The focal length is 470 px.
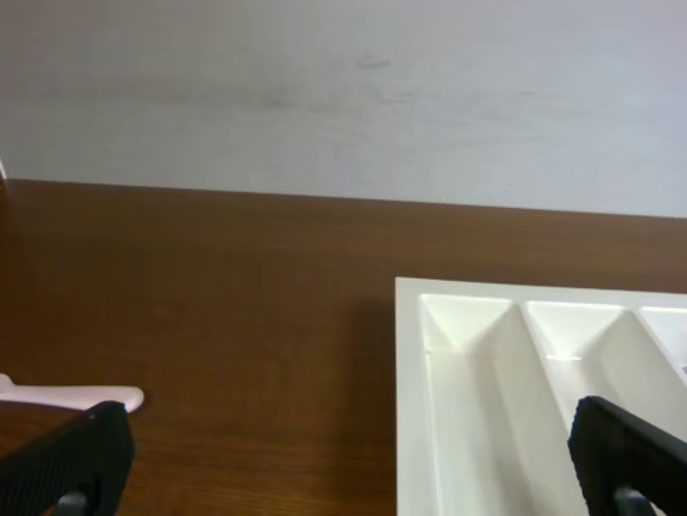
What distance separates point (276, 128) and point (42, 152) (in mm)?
327

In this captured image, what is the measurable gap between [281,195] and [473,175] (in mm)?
253

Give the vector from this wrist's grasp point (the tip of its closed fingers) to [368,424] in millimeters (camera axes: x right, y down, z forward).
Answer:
(15, 75, 207)

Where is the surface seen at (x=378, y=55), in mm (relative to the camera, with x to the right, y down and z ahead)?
(41, -233, 533)

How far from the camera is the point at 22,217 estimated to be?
0.561m

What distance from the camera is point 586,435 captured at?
8.9 cm

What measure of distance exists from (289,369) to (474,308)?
0.144 meters

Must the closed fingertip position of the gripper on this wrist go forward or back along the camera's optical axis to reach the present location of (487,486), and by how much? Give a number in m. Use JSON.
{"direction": "forward", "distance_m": 0.175}

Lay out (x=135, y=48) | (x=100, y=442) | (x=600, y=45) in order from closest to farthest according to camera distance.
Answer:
(x=100, y=442) < (x=600, y=45) < (x=135, y=48)

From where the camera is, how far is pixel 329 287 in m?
0.440

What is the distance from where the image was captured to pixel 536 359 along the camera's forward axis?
0.296 m

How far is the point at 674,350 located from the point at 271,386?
0.302 meters

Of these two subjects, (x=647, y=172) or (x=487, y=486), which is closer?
(x=487, y=486)

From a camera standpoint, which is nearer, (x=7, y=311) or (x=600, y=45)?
(x=7, y=311)

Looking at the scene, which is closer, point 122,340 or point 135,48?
point 122,340

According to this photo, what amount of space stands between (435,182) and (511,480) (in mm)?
399

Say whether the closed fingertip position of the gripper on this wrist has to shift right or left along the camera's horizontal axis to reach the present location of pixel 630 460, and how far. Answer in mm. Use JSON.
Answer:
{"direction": "right", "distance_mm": 46}

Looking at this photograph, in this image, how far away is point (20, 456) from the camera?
7.0 cm

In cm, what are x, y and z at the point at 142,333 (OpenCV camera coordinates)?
(-16.3, 6.1, 38.0)

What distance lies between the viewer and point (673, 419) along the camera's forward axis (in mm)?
266

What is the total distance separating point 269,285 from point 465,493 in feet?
0.821

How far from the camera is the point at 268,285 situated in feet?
1.449

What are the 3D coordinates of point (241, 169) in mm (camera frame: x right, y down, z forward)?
(-134, -116, 615)

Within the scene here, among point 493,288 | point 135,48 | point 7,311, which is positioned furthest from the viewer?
point 135,48

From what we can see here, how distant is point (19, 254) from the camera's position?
19.19 inches

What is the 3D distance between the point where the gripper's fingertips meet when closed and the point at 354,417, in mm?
224

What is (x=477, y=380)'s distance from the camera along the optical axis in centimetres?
34.3
